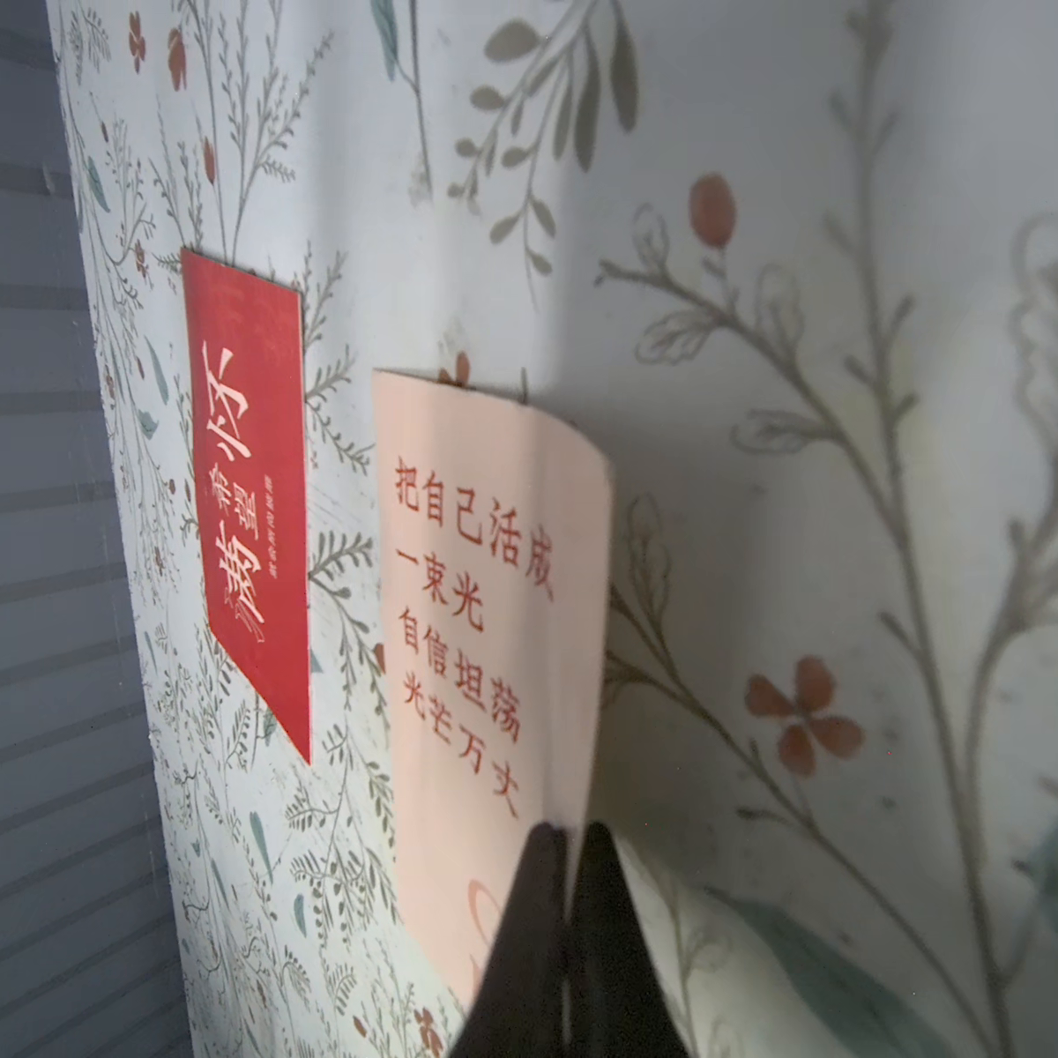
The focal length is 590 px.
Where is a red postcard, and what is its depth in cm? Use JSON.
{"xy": [242, 314], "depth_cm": 17.0}
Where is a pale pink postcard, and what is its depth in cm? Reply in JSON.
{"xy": [494, 479], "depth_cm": 10.3}
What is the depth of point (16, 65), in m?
0.292
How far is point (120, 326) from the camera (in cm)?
27.2
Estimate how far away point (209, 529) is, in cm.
22.8
